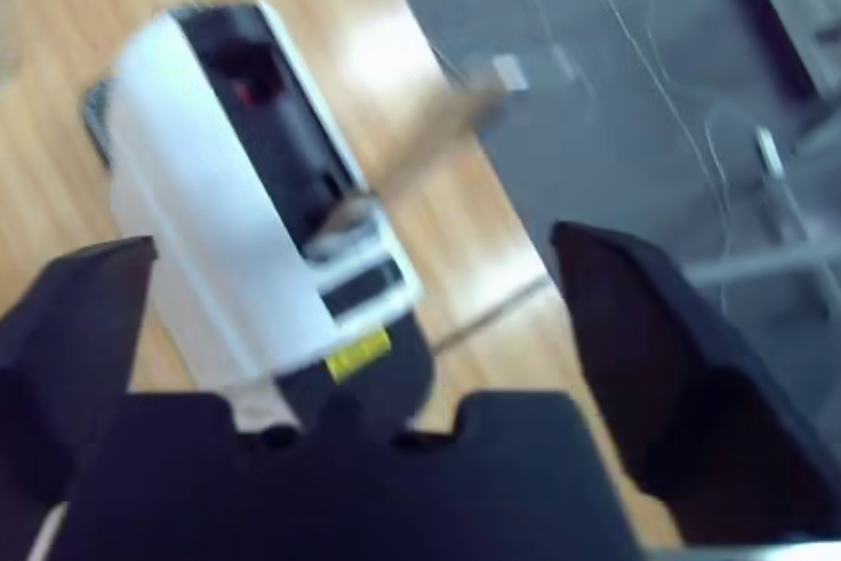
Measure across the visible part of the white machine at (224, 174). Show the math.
Real size ≈ 18.8 cm
Edges: (147, 26), (321, 359)
Size in the image = √((321 - 147)² + (359 - 26)²) = 376 px
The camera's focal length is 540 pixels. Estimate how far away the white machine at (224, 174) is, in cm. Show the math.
Depth = focal length × real size / size in the image = 540 × 18.8 / 376 = 27.0 cm
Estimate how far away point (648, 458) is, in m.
0.083
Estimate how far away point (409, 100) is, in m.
0.611
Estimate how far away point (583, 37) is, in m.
2.076
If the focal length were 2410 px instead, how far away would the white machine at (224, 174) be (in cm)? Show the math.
Depth = focal length × real size / size in the image = 2410 × 18.8 / 376 = 120.5 cm
